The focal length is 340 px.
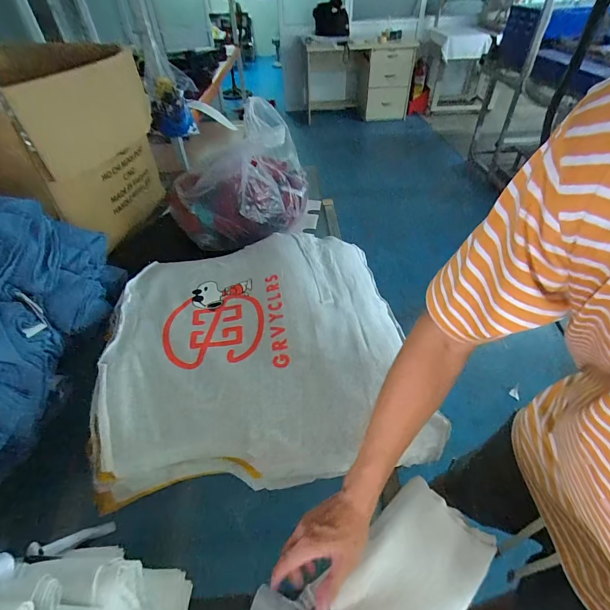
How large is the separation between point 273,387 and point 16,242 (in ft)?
1.930

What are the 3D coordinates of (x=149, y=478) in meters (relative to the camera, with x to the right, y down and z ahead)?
(-0.277, 0.308, 0.610)

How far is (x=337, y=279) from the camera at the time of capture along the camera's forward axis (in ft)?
2.922

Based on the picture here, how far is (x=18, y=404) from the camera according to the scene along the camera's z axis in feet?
1.973

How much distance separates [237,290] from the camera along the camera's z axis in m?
0.856

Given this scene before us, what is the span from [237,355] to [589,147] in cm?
63.0

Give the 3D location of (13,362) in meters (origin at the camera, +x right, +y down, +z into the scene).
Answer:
(-0.506, 0.099, 0.596)

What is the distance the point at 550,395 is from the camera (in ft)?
1.742

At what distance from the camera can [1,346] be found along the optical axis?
587 millimetres

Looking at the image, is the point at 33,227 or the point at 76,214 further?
the point at 76,214

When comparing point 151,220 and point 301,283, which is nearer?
point 301,283

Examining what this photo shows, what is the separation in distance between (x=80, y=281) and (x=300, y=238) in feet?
1.817

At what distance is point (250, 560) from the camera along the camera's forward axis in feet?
1.899

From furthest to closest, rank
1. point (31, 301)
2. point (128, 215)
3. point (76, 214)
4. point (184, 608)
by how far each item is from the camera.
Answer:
point (128, 215), point (76, 214), point (31, 301), point (184, 608)

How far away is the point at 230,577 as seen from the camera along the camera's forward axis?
564mm

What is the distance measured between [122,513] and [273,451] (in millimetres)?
288

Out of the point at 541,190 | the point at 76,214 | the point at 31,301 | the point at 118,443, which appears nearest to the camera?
the point at 541,190

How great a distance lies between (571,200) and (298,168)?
1.182 meters

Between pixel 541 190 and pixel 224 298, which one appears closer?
pixel 541 190

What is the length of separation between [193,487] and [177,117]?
1.514 metres

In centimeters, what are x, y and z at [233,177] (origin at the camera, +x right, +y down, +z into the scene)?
(-19.3, -34.7, 93.2)

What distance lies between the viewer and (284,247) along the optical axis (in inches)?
36.25

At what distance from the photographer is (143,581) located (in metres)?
0.483
